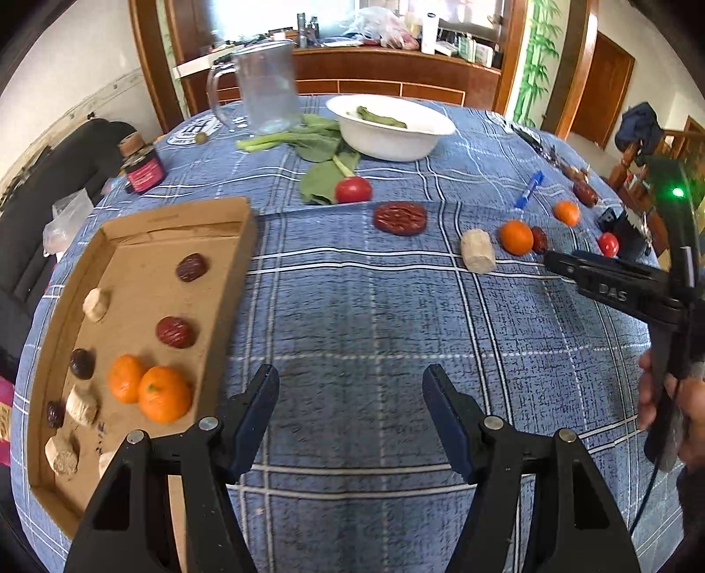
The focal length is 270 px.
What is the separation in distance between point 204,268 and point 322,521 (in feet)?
0.654

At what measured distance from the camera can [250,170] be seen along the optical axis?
0.277 metres

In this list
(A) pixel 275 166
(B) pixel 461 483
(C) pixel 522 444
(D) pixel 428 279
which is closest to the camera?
(C) pixel 522 444

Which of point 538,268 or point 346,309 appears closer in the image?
point 346,309

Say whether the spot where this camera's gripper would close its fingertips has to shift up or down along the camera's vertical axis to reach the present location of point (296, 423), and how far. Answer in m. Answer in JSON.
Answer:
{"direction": "down", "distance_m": 0.039}

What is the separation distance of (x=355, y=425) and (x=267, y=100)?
1.215ft

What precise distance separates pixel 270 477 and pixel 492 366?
0.156 metres

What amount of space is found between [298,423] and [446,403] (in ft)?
0.306

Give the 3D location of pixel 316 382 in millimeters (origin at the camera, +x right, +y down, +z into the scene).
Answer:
(-21, 51, 156)

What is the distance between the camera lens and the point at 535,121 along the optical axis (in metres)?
0.697

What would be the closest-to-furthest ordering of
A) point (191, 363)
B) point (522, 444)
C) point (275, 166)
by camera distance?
point (522, 444), point (191, 363), point (275, 166)

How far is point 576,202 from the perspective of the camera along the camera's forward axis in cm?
26.5

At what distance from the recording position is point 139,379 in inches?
5.12

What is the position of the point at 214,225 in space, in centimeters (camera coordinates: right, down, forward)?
(-12.1, -6.2, 21.1)

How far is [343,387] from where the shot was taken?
0.509 feet

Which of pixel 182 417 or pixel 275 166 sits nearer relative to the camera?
pixel 182 417

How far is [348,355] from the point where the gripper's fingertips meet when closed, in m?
0.035

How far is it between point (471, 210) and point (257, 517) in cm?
28.7

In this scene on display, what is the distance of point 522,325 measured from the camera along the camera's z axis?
6.92 inches

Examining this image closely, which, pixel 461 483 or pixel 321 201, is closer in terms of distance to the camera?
pixel 461 483

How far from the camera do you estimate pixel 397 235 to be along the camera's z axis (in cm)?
22.0

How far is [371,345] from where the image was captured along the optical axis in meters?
0.169

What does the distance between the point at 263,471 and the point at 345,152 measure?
0.315 m

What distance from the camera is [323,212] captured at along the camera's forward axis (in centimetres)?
22.7

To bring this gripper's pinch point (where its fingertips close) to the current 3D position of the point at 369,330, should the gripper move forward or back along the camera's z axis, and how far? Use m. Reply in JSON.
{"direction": "forward", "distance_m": 0.044}

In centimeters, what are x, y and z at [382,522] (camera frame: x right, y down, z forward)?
(1.7, 12.5, 11.1)

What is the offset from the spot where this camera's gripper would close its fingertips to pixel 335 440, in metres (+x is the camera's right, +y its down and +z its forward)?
(-0.009, 0.047, 0.008)
